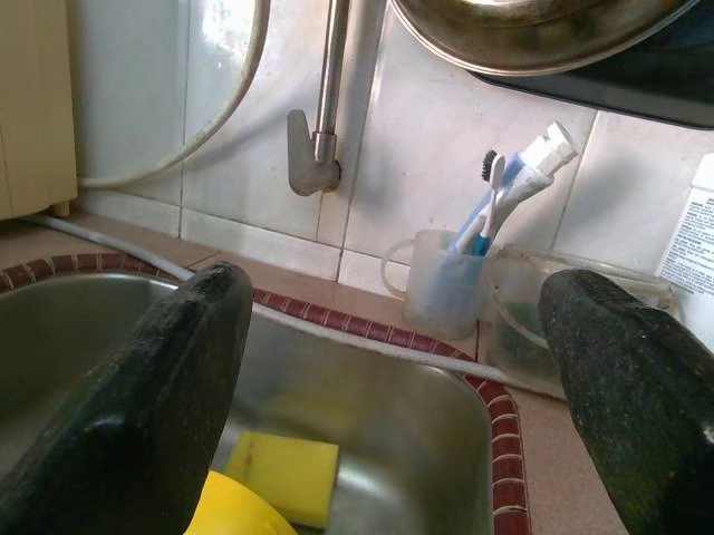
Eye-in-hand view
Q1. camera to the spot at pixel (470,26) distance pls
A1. 0.32 meters.

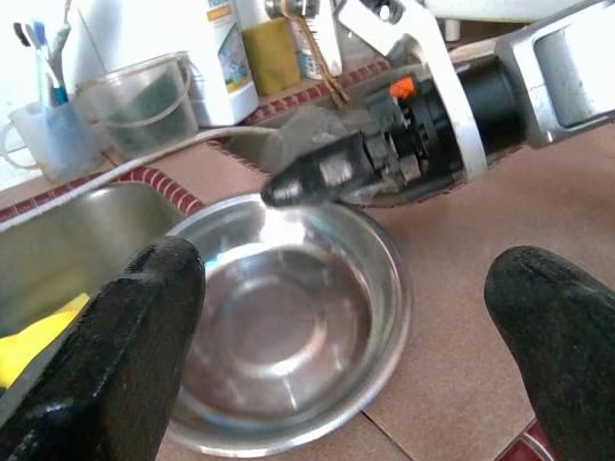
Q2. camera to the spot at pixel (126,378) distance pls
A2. 0.06 meters.

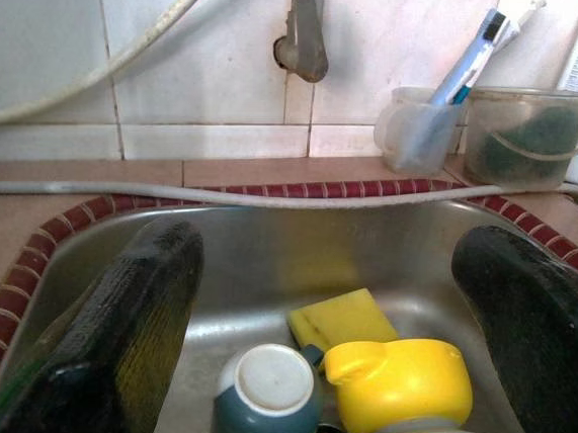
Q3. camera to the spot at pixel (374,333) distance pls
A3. 0.40 meters.

